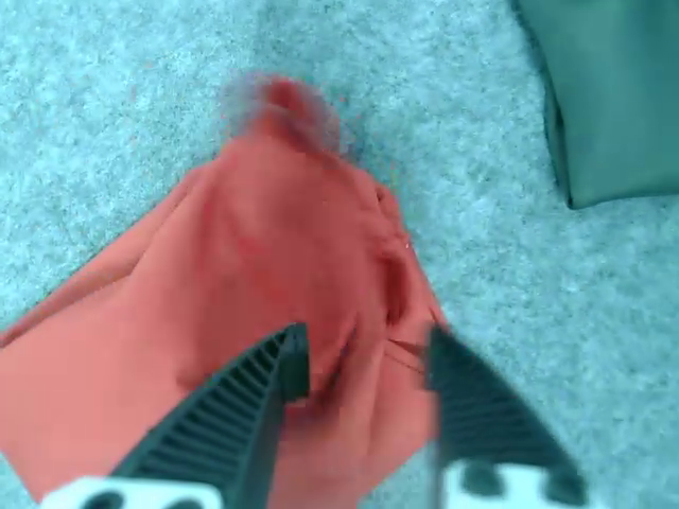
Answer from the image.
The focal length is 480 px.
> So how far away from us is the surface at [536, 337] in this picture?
Roughly 187 millimetres.
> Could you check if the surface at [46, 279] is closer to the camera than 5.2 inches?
no
